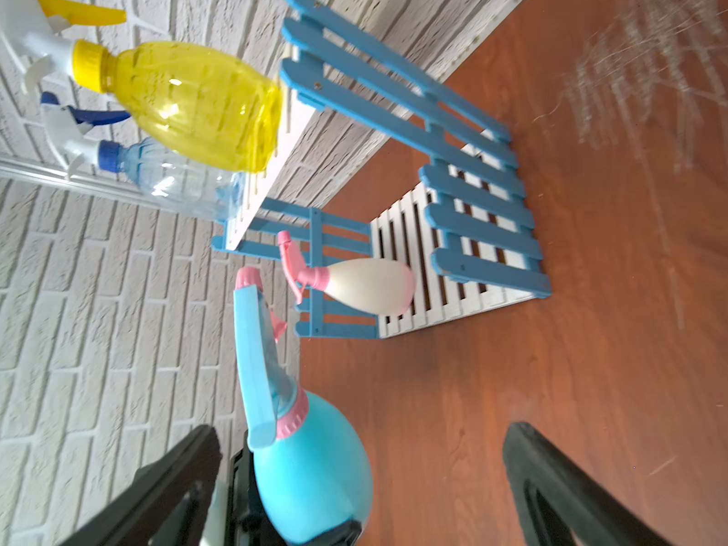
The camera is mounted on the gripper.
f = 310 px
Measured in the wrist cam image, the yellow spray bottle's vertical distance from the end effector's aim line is 3.7 inches up.
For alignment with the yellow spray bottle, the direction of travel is left.
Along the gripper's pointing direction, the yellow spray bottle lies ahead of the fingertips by 8.1 inches.
